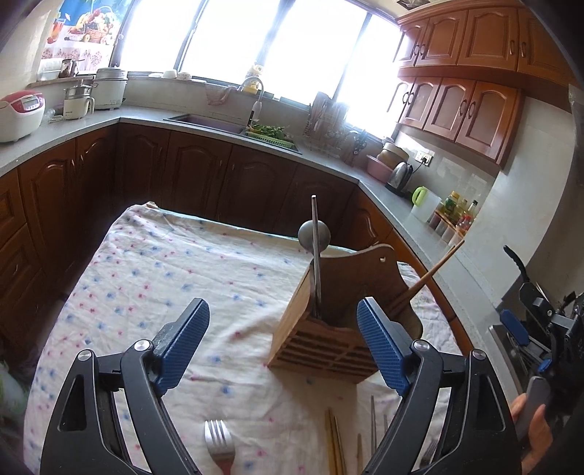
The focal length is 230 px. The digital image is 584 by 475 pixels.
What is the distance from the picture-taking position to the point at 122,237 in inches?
13.42

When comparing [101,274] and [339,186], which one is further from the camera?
[339,186]

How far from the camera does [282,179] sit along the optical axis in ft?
3.917

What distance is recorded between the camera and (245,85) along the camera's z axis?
4.262ft

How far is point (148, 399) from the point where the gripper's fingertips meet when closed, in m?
0.095

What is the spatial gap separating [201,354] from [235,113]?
1.596m

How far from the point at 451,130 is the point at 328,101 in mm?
845

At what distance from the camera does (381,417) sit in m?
0.227

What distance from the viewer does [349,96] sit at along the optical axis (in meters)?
1.555

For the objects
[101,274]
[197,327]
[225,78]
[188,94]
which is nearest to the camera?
[197,327]

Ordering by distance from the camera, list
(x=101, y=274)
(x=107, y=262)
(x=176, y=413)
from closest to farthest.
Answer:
(x=176, y=413)
(x=101, y=274)
(x=107, y=262)

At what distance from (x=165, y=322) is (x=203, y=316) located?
204 millimetres

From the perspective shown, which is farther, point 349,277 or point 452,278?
point 452,278

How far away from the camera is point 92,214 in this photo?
37.00 inches

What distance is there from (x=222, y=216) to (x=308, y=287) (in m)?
1.171

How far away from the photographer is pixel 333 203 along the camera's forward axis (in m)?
1.284

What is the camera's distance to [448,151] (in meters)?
1.119

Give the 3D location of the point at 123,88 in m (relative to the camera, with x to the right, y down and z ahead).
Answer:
(-1.093, -1.049, 1.010)

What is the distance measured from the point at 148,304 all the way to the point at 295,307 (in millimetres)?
203

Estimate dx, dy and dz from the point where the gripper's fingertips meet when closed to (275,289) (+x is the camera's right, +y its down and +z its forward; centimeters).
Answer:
(-0.9, 5.1, 25.1)

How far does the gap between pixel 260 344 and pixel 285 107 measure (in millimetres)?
1587

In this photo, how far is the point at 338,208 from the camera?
1.300 meters

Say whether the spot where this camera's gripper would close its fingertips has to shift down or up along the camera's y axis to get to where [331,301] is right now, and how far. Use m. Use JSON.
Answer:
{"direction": "down", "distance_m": 0.038}

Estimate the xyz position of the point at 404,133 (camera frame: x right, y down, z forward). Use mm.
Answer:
(1104, -954, 1637)

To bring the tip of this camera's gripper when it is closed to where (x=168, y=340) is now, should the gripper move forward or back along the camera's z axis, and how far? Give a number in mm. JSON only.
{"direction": "back", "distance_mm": 56}

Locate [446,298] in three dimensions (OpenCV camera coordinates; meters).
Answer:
(0.485, 0.172, 0.515)

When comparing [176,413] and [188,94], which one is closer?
[176,413]
